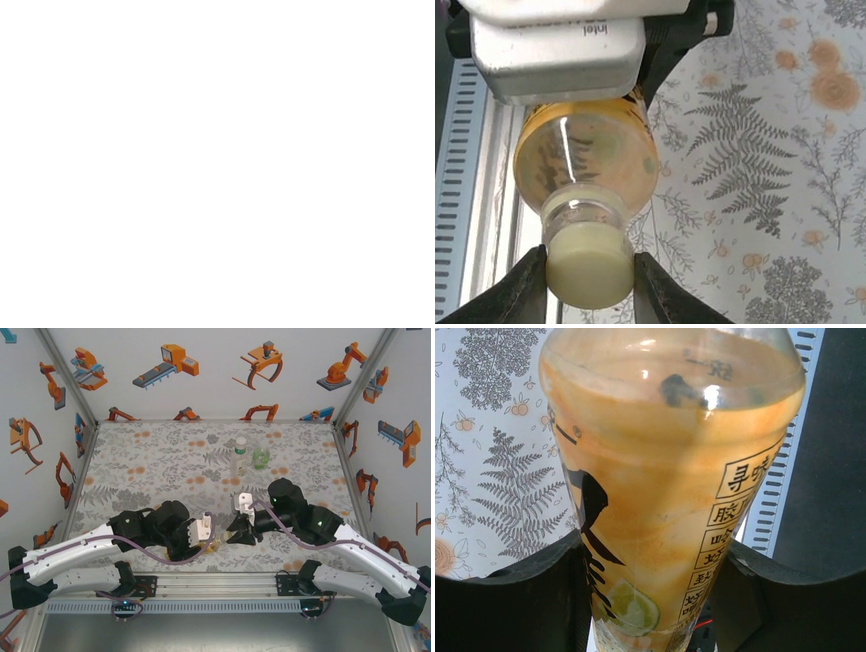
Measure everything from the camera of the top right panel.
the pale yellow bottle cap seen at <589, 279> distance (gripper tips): 11 millimetres
